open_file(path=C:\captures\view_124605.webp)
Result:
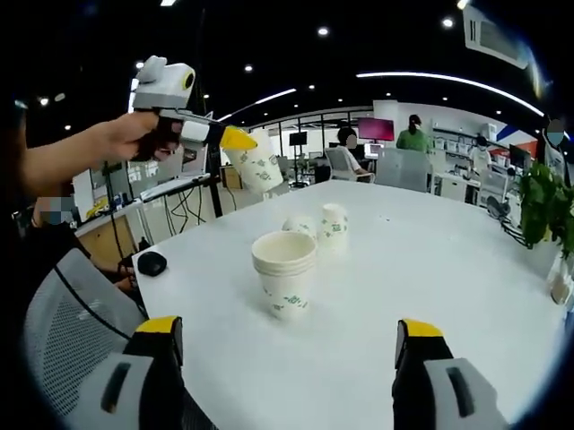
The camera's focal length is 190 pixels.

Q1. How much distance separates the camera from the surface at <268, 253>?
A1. 0.229 m

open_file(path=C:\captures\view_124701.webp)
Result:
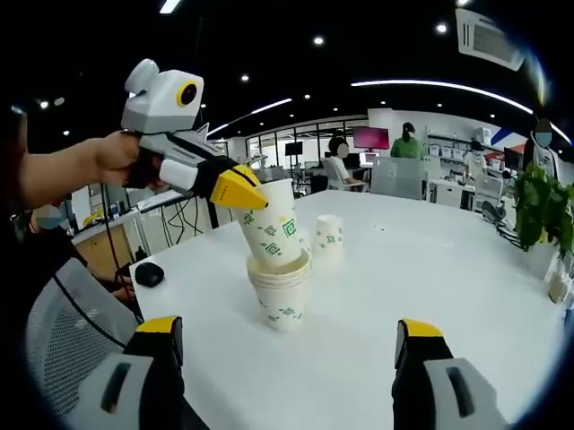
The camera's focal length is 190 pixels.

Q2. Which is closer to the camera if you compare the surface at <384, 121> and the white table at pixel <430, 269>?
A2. the white table at pixel <430, 269>

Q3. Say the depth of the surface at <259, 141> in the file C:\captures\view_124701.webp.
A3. 5.261 m

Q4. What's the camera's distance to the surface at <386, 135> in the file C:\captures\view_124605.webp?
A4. 2.381 m

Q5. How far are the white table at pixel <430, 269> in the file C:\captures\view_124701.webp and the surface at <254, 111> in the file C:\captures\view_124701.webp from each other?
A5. 5.203 m

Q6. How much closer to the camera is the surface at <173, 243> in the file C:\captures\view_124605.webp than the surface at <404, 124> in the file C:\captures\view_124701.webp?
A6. 1.232 m

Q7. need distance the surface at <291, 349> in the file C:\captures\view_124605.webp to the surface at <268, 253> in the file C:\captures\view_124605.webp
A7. 0.121 m

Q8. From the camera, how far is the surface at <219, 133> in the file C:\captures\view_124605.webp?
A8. 0.192 m

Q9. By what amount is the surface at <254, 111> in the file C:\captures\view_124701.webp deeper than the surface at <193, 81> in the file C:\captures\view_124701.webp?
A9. 4.097 m

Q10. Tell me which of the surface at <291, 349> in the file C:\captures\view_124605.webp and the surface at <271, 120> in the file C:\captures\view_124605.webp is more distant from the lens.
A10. the surface at <271, 120> in the file C:\captures\view_124605.webp

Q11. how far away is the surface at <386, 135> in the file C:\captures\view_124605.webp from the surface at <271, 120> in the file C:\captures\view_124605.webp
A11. 3.893 m

